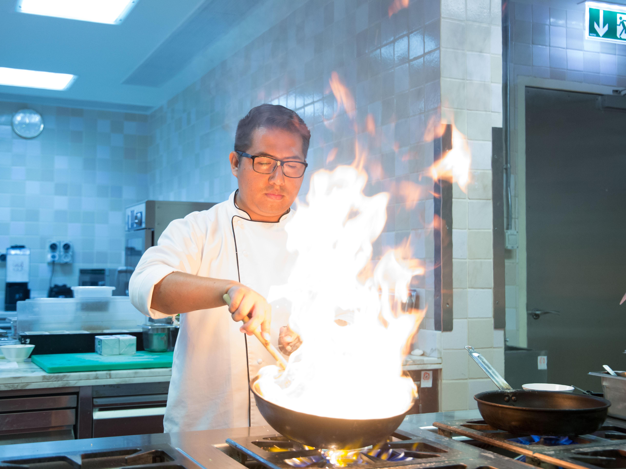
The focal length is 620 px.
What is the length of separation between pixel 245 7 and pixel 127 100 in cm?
301

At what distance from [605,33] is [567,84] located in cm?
42

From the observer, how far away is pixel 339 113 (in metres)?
3.89

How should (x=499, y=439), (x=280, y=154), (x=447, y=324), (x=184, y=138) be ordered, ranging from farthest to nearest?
(x=184, y=138) → (x=447, y=324) → (x=280, y=154) → (x=499, y=439)

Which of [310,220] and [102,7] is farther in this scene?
[102,7]

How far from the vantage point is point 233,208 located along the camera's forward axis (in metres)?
2.00

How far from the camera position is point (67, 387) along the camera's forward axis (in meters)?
2.73

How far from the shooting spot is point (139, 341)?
355cm

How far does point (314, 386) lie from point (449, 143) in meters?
2.13

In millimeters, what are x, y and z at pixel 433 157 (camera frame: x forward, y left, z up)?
(3121, -604, 391)

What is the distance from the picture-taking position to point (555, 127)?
176 inches

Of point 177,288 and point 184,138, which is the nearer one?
point 177,288

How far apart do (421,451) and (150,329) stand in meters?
2.48

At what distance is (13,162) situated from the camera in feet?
22.3

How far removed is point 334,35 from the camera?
396 centimetres

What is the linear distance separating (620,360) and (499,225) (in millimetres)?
2042

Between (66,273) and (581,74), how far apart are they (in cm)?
557

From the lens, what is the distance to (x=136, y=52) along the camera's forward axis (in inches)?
214

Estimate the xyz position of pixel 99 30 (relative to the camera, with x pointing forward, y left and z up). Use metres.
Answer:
(4.91, 1.72, 1.64)

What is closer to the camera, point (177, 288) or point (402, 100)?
point (177, 288)

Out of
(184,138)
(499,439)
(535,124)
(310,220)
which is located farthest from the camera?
(184,138)

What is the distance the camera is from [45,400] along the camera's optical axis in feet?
8.78

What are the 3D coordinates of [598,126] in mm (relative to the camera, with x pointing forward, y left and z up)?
(4569, -2090, 795)
